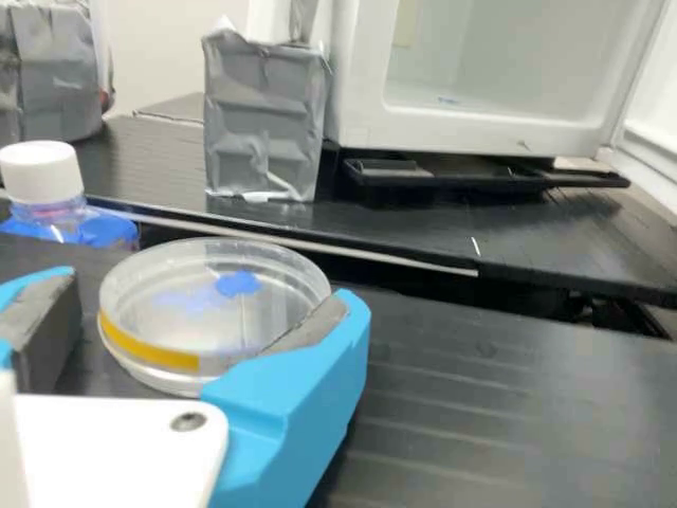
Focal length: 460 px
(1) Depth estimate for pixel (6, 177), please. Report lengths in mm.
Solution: 265
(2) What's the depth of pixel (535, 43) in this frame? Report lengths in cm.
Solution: 56.7
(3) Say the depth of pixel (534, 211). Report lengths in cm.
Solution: 42.8
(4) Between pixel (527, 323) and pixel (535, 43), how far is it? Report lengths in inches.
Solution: 18.1
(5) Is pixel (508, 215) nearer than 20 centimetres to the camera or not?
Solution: no
